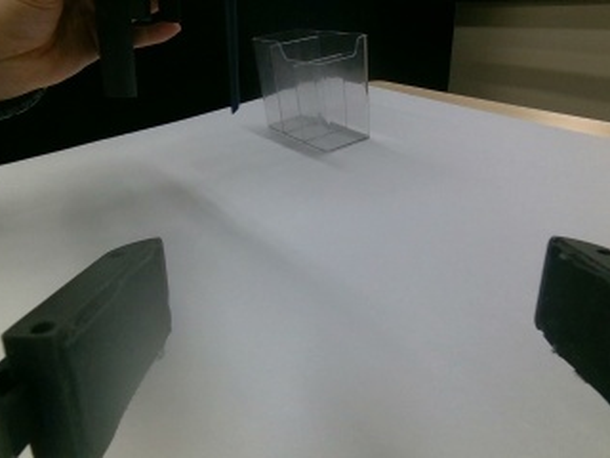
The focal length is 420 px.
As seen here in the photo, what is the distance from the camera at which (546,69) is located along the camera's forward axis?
132.0cm

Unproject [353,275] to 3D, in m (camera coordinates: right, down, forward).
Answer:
(0.029, 0.028, 0.245)

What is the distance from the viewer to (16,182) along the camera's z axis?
1.469 ft

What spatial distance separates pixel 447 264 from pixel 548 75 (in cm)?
139.6

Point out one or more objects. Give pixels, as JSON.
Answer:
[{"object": "clear box", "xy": [315, 88]}]

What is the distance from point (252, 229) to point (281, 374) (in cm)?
13.4

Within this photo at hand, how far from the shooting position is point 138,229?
327 mm

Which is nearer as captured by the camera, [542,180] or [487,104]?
[542,180]

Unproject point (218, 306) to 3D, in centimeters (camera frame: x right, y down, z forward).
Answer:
(-5.0, 4.4, 24.0)

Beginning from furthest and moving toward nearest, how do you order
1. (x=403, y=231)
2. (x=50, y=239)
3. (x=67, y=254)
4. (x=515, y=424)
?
1. (x=50, y=239)
2. (x=67, y=254)
3. (x=403, y=231)
4. (x=515, y=424)

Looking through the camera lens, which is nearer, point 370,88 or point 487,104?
point 487,104

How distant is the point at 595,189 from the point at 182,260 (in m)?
0.295

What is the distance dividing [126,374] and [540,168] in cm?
34.5

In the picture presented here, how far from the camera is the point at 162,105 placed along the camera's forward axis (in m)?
1.042

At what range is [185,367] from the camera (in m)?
0.204

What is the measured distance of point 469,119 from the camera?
0.438 meters

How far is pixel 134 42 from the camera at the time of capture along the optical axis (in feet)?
1.015

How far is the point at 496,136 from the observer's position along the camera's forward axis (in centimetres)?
39.1
